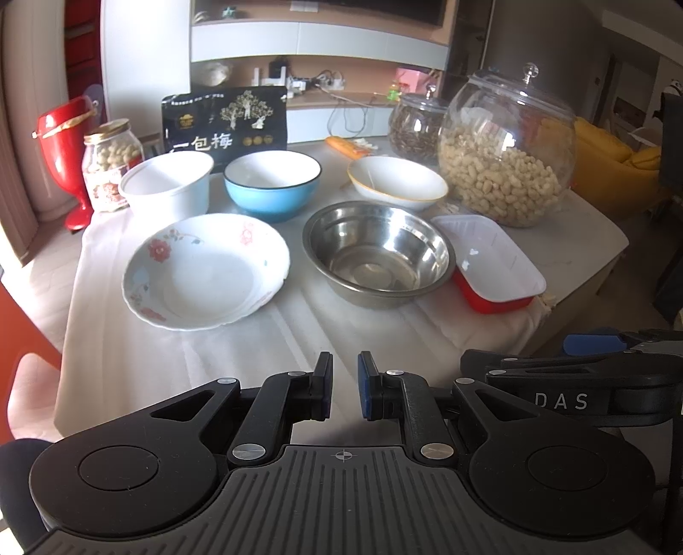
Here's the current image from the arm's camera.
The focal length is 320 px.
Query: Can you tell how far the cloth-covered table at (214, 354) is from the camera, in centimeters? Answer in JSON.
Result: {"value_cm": 28.7}
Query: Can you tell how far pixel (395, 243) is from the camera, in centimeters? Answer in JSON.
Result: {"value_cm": 41.9}
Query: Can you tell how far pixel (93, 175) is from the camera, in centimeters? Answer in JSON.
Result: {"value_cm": 39.3}
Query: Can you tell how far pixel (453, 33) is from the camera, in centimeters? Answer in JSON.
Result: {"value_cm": 173.3}
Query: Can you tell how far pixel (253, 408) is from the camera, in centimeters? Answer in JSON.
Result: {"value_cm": 7.7}
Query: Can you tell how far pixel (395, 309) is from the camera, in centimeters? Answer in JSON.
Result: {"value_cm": 35.8}
